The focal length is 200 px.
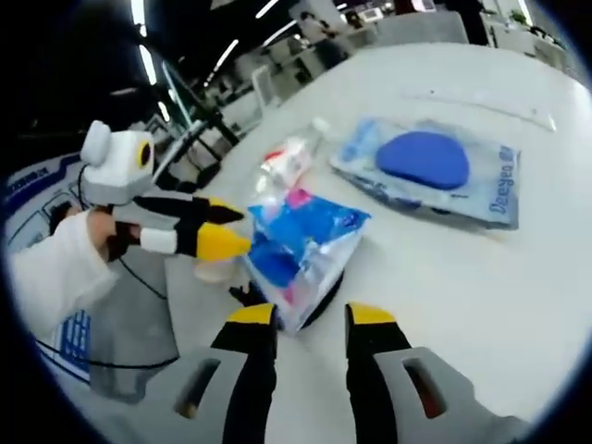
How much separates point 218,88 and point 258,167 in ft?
17.173

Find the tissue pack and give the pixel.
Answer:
(301, 254)

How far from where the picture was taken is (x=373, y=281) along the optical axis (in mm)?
141

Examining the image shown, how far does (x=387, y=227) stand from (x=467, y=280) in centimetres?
8.5

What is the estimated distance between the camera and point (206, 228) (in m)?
0.140

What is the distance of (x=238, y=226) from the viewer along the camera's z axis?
0.919 feet

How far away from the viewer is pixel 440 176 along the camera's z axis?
0.463 ft

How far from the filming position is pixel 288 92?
12.853 ft

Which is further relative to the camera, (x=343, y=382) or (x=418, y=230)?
(x=418, y=230)

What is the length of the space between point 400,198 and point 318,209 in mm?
76

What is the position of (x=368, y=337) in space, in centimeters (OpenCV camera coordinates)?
(2.7, 5.2, 7.0)

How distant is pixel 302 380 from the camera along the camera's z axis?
4.54 inches

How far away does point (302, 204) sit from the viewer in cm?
20.5

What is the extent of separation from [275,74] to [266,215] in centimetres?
481.7

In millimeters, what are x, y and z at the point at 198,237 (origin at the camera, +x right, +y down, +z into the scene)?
(-83, 16, 135)

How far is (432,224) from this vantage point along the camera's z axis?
0.139m

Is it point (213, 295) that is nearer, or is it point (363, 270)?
point (363, 270)

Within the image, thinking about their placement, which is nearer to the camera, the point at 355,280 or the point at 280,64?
the point at 355,280
